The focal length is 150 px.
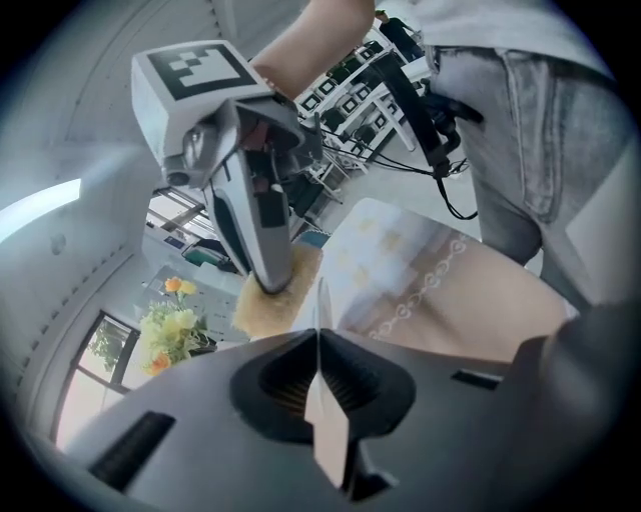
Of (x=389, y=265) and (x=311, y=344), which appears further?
(x=389, y=265)

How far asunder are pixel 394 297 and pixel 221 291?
269.4 cm

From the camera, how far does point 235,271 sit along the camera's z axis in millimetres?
2708

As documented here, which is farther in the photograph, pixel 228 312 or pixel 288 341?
pixel 228 312

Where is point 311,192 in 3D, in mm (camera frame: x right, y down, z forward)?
(-84, -785, 1833)

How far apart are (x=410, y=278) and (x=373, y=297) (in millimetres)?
57

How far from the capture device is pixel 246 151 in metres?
0.09

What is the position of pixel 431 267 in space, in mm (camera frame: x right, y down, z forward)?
(134, 16, 156)

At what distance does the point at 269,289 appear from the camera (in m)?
0.12

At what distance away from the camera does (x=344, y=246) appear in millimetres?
300

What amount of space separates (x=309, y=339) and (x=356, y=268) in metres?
0.19

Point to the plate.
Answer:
[317,321]

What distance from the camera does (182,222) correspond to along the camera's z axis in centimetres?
298.9

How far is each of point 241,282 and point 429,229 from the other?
2958 mm

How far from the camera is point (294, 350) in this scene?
6.3 cm

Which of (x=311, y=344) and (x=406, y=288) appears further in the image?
(x=406, y=288)

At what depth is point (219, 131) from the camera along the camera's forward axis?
0.08 metres

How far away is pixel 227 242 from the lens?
13.2 centimetres
